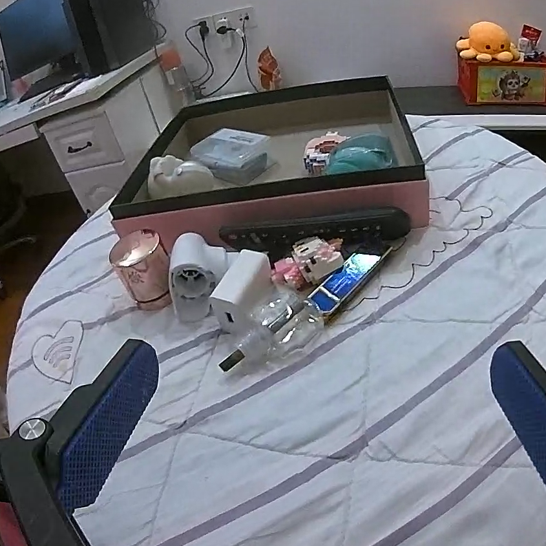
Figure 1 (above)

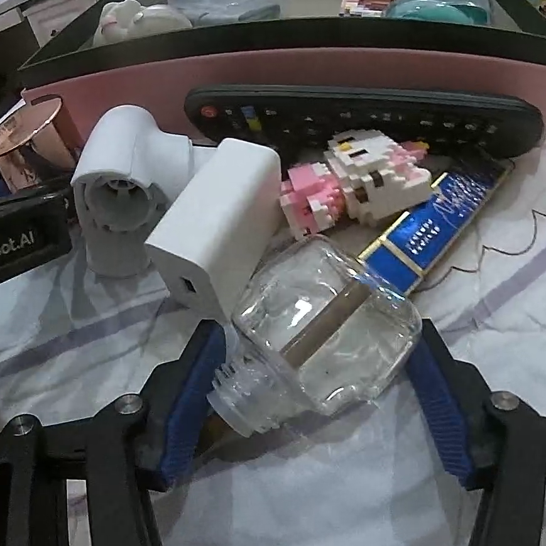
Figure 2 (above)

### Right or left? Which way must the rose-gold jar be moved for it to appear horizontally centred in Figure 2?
right

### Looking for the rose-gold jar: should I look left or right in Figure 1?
left

